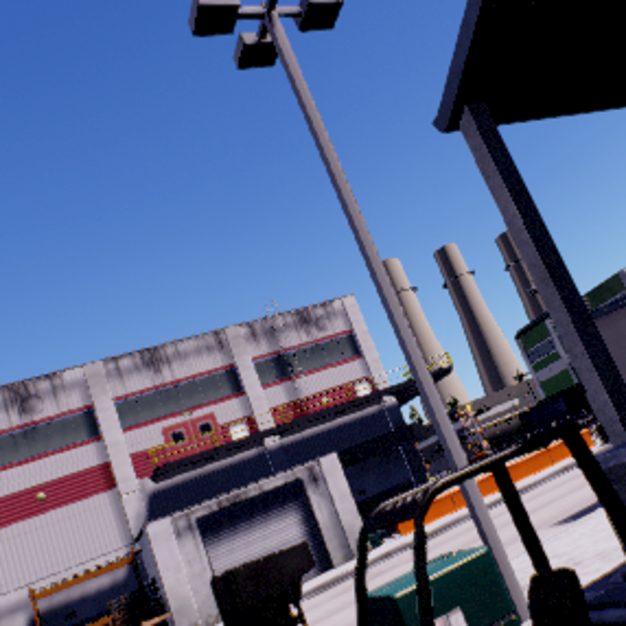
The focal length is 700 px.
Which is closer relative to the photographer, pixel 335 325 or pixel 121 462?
pixel 121 462

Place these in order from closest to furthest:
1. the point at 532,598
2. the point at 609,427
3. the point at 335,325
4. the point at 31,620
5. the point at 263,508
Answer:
the point at 532,598 → the point at 609,427 → the point at 263,508 → the point at 31,620 → the point at 335,325

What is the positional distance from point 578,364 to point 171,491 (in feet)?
119

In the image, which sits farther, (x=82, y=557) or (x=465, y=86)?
(x=82, y=557)

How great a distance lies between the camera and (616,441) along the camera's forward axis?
20.2 ft

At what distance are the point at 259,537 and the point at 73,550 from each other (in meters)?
10.9

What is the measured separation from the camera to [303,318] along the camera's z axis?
4574cm

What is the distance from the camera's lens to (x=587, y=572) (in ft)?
31.7

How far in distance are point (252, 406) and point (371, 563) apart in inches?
626

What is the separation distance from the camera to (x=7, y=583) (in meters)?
36.5

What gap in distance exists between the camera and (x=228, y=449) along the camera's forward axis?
3827cm

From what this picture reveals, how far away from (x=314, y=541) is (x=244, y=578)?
1238 inches

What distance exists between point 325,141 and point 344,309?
36149 mm

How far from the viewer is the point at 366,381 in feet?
148

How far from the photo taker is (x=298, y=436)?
4276 cm

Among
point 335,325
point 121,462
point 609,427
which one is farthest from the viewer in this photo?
point 335,325

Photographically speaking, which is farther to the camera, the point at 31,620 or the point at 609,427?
the point at 31,620

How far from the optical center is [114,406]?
134 ft

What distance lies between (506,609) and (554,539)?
606cm

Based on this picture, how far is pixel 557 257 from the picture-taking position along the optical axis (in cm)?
655

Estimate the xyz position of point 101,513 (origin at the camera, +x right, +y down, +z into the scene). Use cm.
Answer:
(-1059, 1035, 3869)

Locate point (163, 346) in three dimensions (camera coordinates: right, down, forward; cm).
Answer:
(-843, 197, 4275)

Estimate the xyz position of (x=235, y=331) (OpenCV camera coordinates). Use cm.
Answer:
(-445, 113, 4399)
